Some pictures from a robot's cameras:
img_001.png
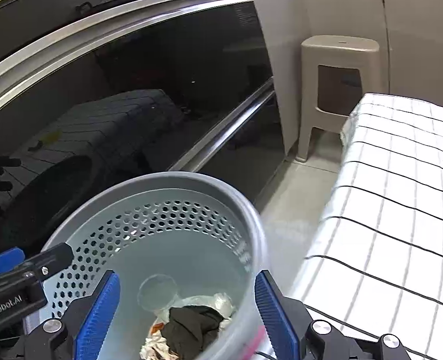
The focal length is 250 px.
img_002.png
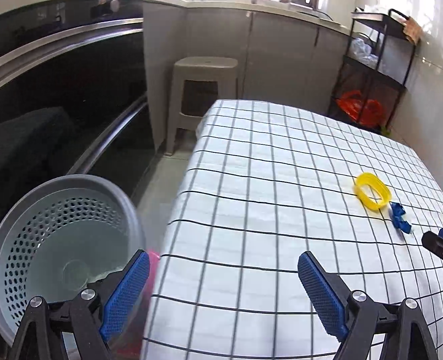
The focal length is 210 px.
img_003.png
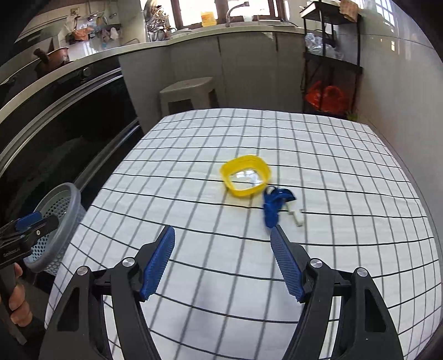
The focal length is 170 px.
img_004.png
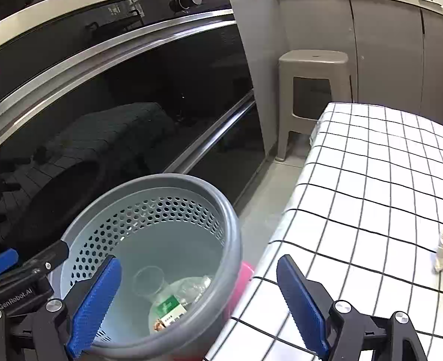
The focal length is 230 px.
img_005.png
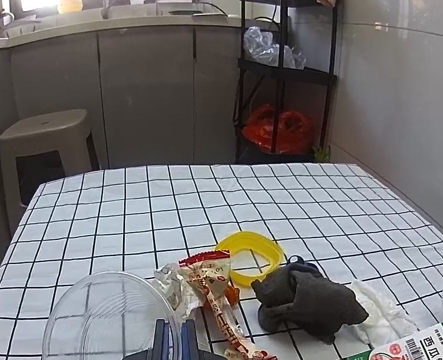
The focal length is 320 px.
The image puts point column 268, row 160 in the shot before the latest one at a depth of 1041 mm.
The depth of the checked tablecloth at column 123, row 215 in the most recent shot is 433 mm.
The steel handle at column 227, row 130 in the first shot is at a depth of 576 mm.
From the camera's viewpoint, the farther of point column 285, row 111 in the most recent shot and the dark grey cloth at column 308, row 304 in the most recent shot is point column 285, row 111 in the most recent shot.
